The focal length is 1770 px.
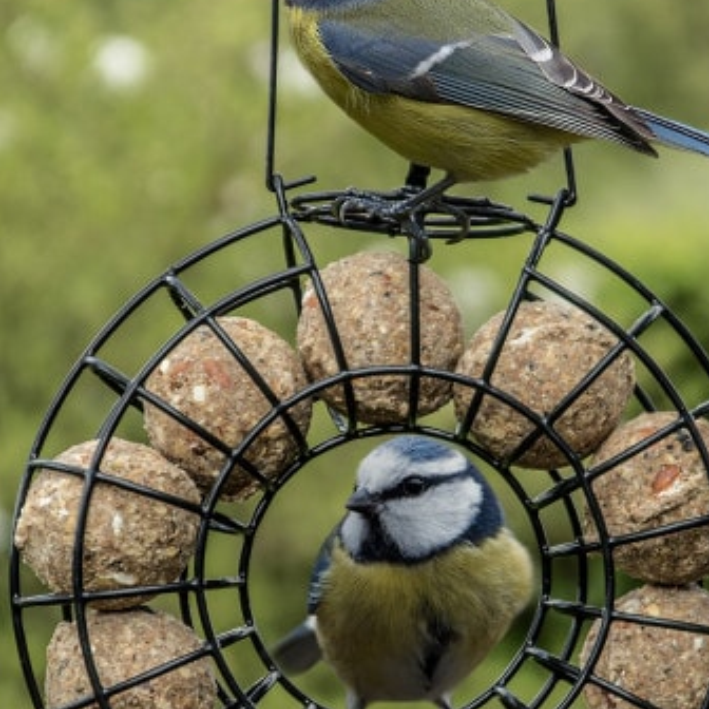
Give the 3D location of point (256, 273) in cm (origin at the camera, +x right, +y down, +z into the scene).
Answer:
(-28, -23, 498)

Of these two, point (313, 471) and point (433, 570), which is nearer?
point (433, 570)

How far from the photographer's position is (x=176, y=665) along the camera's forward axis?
208cm

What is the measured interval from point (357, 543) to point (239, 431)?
8.9 inches

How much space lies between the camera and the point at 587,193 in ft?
27.5

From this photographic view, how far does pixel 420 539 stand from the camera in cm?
225

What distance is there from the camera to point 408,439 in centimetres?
219

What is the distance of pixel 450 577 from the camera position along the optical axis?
2275mm

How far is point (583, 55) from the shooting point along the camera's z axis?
10.5m

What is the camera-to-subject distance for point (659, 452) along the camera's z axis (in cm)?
220

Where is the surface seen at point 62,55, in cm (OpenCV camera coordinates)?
(-83, -85, 506)

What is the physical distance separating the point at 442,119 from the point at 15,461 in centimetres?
286

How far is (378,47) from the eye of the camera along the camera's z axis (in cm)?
220

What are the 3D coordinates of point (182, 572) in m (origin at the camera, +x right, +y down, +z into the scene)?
(-0.21, 0.27, 2.20)

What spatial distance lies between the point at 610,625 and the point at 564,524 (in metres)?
2.86

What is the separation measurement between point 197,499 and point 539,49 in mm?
724

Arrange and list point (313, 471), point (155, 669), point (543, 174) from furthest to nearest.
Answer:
point (543, 174)
point (313, 471)
point (155, 669)

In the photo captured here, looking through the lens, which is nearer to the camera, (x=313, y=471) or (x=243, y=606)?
(x=243, y=606)

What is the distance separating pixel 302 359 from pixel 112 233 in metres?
2.80

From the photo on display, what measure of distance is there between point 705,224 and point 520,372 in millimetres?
3279

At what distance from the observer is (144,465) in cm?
216

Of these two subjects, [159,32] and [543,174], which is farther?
[543,174]

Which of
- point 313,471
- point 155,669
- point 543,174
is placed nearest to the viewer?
point 155,669
